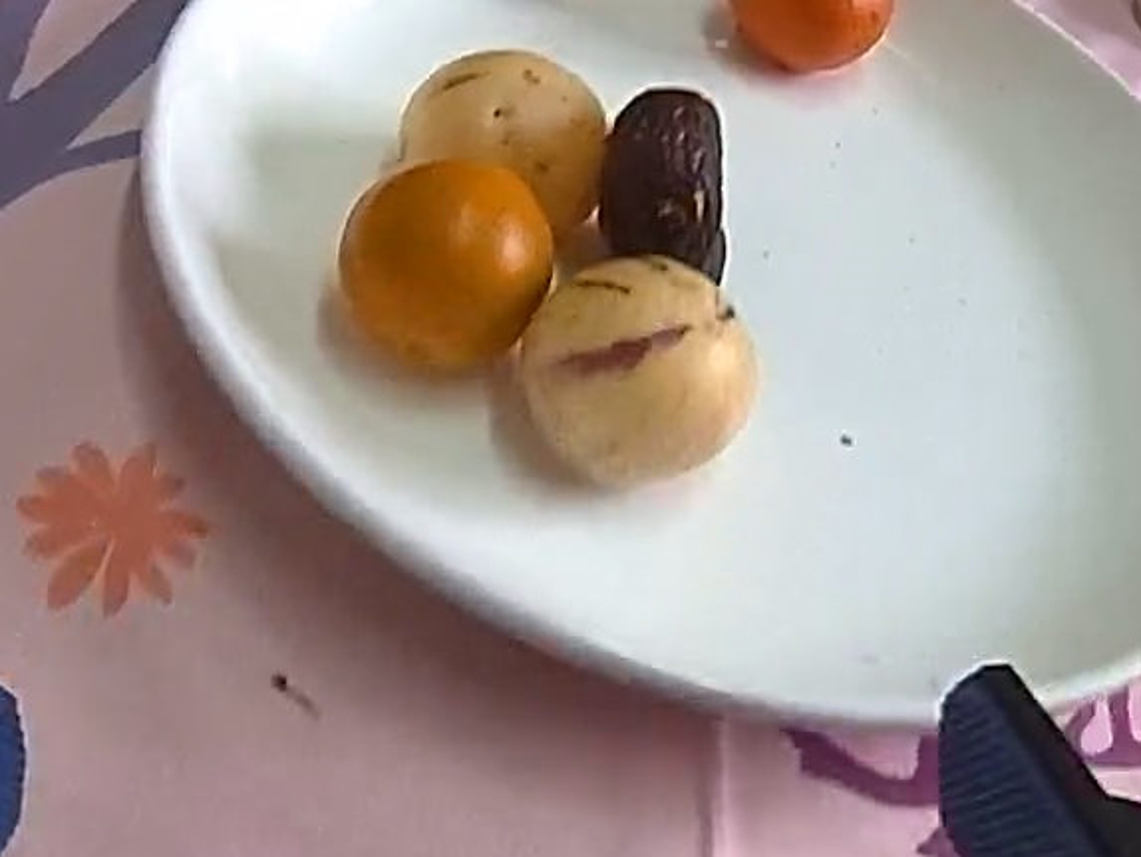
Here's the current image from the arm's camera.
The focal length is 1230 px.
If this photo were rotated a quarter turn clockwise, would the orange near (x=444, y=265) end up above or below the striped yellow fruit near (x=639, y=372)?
above
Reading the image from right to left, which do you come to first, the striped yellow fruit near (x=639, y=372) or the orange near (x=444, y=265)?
the striped yellow fruit
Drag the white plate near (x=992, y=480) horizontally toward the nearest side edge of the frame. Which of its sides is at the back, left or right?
left
